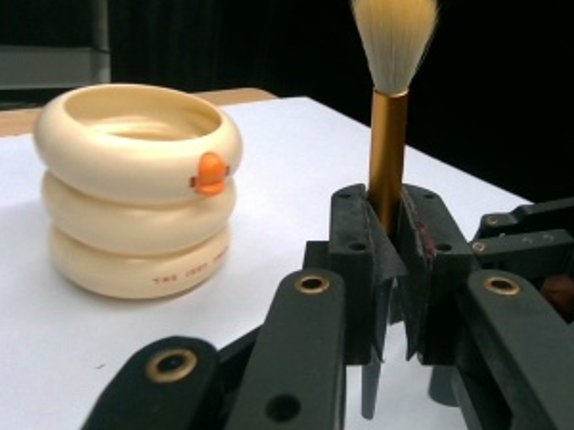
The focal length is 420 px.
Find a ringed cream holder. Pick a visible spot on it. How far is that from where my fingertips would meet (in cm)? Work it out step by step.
Where the fingertips would meet: pixel (376, 228), depth ≈ 11.4 cm
Ringed cream holder: pixel (138, 146), depth ≈ 19.3 cm
Ahead = object depth − fingertip depth = 19.3 − 11.4 = 7.9 cm
Right of the fingertips ≈ -10.4 cm
Down from the fingertips ≈ -3.3 cm
Distance = √(ahead² + right² + down²) = √(7.9² + (-10.4)² + (-3.3)²) = 13.5 cm
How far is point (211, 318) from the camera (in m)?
0.242
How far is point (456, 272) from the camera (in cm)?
7.7
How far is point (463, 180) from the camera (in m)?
0.523
